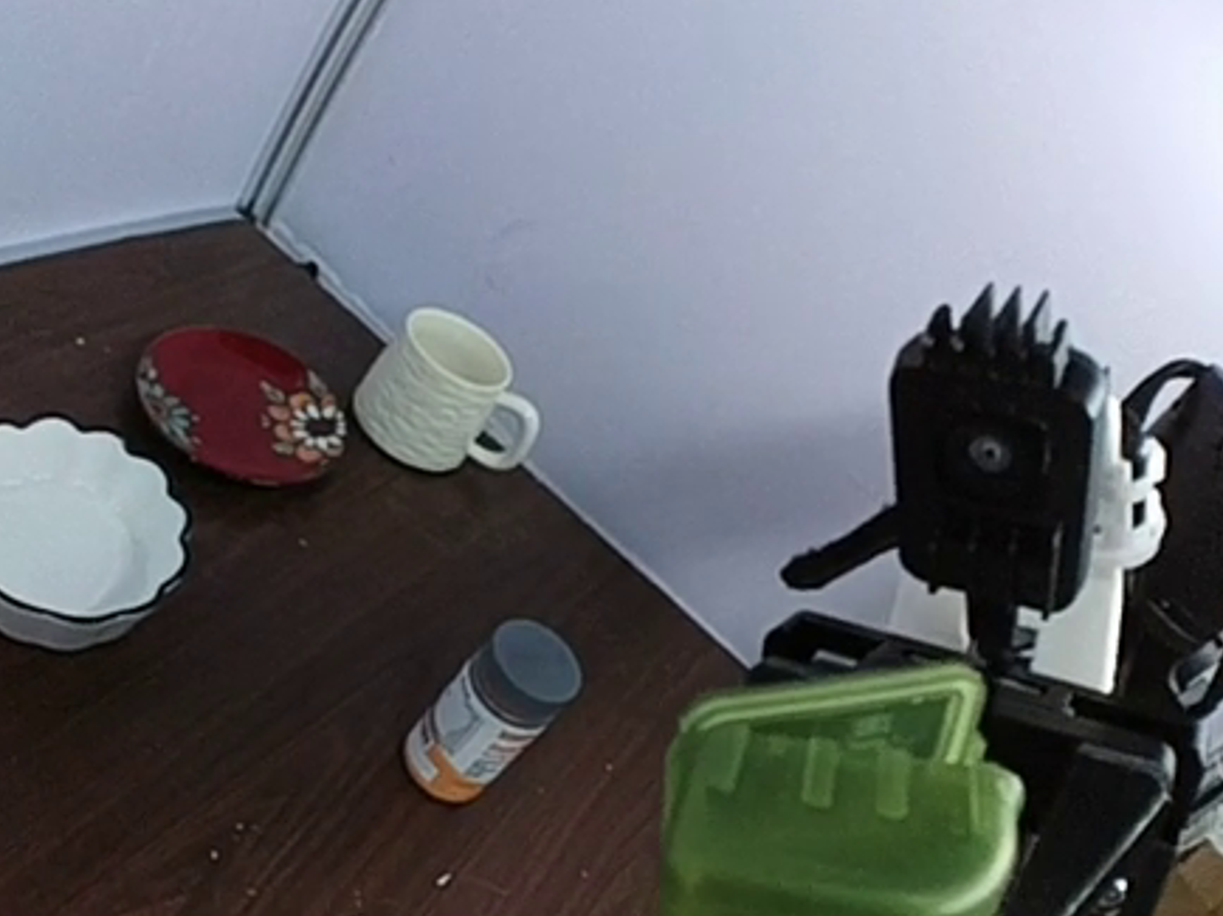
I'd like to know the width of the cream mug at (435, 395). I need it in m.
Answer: About 0.14 m.
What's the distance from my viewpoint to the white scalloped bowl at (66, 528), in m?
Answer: About 0.47 m.
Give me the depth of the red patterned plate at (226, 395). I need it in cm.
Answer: About 63 cm.
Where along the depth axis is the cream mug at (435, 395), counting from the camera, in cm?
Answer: About 67 cm.
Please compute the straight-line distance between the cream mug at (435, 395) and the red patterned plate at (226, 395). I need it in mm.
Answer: About 150 mm.
